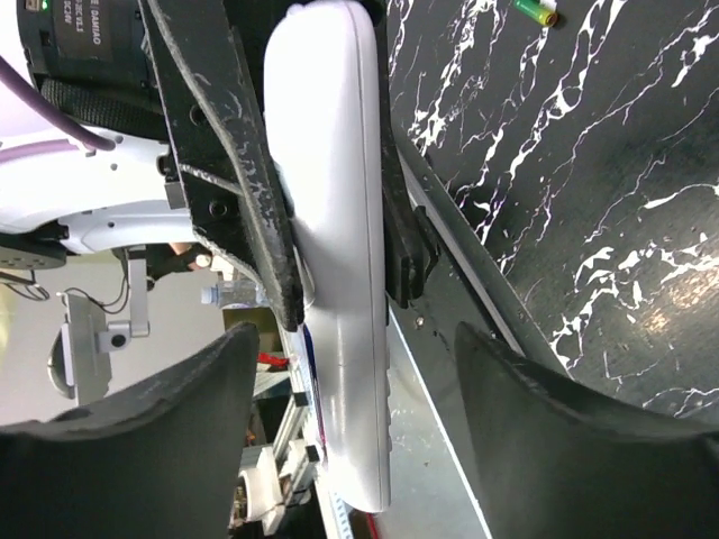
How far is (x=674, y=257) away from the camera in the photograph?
0.25 metres

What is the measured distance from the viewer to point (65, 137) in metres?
0.29

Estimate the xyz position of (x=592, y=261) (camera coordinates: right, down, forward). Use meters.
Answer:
(0.154, -0.009, 0.294)

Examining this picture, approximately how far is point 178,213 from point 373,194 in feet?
1.20

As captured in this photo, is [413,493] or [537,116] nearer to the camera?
[537,116]

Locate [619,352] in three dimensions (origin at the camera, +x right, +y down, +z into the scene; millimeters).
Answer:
(163, 49, 278)

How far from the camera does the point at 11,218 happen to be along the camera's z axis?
319 millimetres

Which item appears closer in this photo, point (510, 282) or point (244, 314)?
point (510, 282)

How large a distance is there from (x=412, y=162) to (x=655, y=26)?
26.9 centimetres

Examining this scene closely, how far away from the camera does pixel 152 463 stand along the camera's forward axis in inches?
2.72

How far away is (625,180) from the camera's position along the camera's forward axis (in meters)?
0.27

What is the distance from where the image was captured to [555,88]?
319 millimetres

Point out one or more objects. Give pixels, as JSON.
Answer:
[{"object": "green battery", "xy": [536, 11]}]

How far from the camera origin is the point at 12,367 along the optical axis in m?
2.08

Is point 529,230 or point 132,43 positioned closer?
point 132,43

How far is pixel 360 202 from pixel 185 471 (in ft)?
0.20

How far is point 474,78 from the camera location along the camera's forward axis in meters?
0.40
